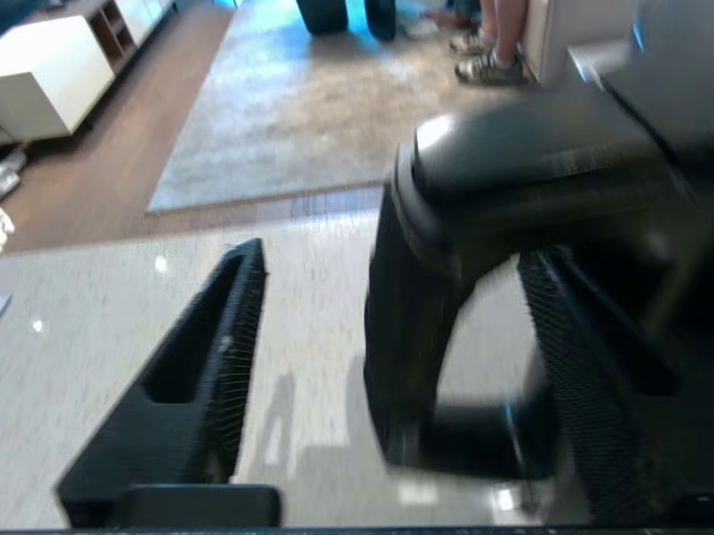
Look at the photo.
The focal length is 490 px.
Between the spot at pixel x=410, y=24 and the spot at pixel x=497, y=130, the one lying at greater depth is the spot at pixel x=410, y=24.
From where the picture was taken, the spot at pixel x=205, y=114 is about 2.31 m away.
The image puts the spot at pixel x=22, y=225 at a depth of 1.90 m.
